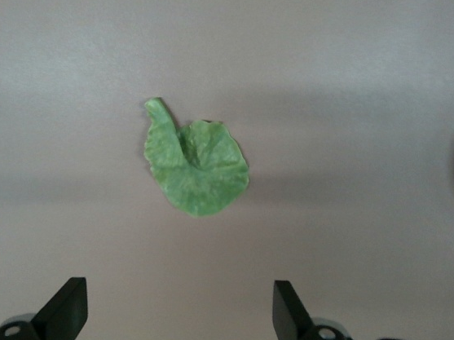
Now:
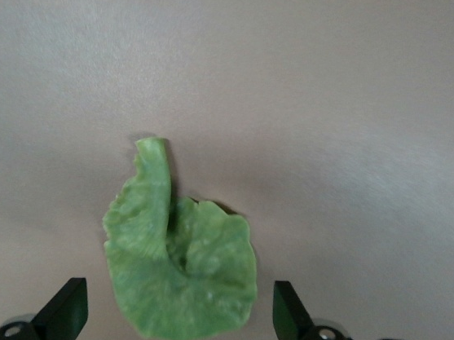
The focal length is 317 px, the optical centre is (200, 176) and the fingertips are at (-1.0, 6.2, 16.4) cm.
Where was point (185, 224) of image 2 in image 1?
[190, 140]
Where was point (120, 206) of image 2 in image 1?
[150, 143]
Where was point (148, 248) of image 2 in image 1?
[174, 160]
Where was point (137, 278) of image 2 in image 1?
[176, 183]
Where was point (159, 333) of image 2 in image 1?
[202, 211]
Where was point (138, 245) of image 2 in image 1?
[168, 160]
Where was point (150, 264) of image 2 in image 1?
[180, 170]
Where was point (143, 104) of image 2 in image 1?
[139, 83]
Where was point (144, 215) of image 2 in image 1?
[165, 142]
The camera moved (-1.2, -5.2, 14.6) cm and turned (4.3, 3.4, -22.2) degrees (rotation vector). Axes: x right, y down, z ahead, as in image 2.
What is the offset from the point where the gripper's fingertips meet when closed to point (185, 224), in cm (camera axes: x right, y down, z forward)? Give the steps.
Match in image 1: (190, 140)
Lens distortion: small
Corrected for the turn = (190, 140) rotated by (-4.3, -3.4, 22.2) degrees = (181, 159)
Disparity in y = 159 - 224 = -65 px
Pixels from centre = 159 - 176 = -17 px
Depth = (focal length * move down - pixels from centre * move ahead) / disparity = (317 * (-5.2) - (-17) * 14.6) / (-65) = (-1648.4 - (-248.2)) / (-65) = -1400.2 / (-65) = 21.5 cm
Right of the camera = (x - centre x) * depth / focal length = (185 - 200) * 21.5 / 317 = -1.0 cm
Down from the camera = (y - centre y) * depth / focal length = (224 - 176) * 21.5 / 317 = 3.3 cm
From the fingertips = (right, down, depth) - fingertips = (-1.0, 3.3, 21.5) - (-1.0, 6.2, 16.4) = (0.0, -2.9, 5.1) cm
Between the fingers? no
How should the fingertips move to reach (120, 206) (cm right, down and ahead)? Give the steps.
Match in image 1: (150, 143)
Lens distortion: small
Corrected for the turn = (150, 143) rotated by (-4.3, -3.4, 22.2) degrees = (143, 146)
Disparity in y = 146 - 206 = -60 px
Pixels from centre = 146 - 176 = -30 px
Depth = (focal length * move down - pixels from centre * move ahead) / disparity = (317 * (-5.2) - (-30) * 14.6) / (-60) = (-1648.4 - (-438)) / (-60) = -1210.4 / (-60) = 20.2 cm
Right of the camera = (x - centre x) * depth / focal length = (120 - 200) * 20.2 / 317 = -5.1 cm
Down from the camera = (y - centre y) * depth / focal length = (206 - 176) * 20.2 / 317 = 1.9 cm
From the fingertips = (right, down, depth) - fingertips = (-5.1, 1.9, 20.2) - (-1.0, 6.2, 16.4) = (-4.1, -4.3, 3.8) cm
Between the fingers? no
